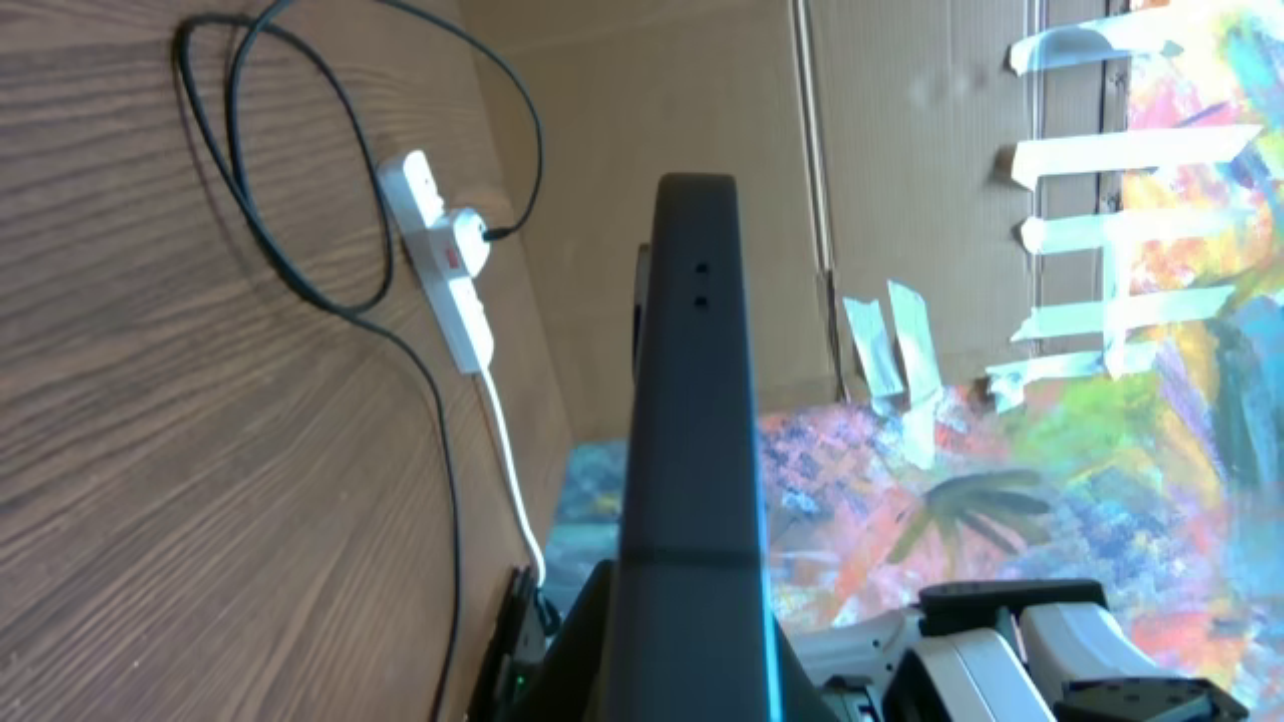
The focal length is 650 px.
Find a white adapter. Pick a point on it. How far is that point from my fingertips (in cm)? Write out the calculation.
Where the fingertips would meet: pixel (637, 593), depth ≈ 9.5 cm
White adapter: pixel (448, 247), depth ≈ 54.2 cm
Ahead = object depth - fingertip depth = 54.2 - 9.5 = 44.7 cm
Right of the fingertips ≈ -16.2 cm
Down from the fingertips ≈ -12.9 cm
Straight-line distance = √(ahead² + right² + down²) = √(44.7² + (-16.2)² + (-12.9)²) = 49.3 cm
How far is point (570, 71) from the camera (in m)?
0.874
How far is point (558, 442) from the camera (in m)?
0.961
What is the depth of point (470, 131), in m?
0.798
